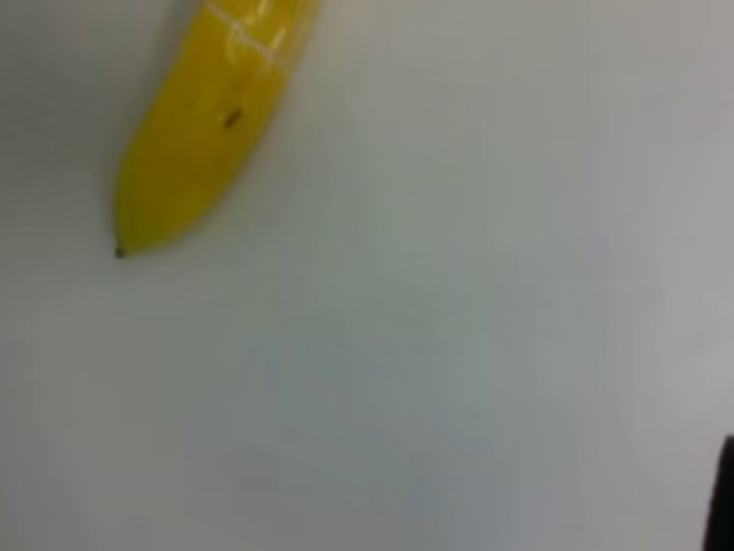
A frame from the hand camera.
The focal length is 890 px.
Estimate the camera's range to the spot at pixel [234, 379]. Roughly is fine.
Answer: Along the camera's viewing axis, the spot at pixel [234, 379] is 31 cm out.
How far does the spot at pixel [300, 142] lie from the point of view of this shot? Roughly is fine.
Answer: The estimated depth of the spot at pixel [300, 142] from the camera is 30 cm.
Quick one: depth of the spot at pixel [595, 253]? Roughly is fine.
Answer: The estimated depth of the spot at pixel [595, 253] from the camera is 30 cm.
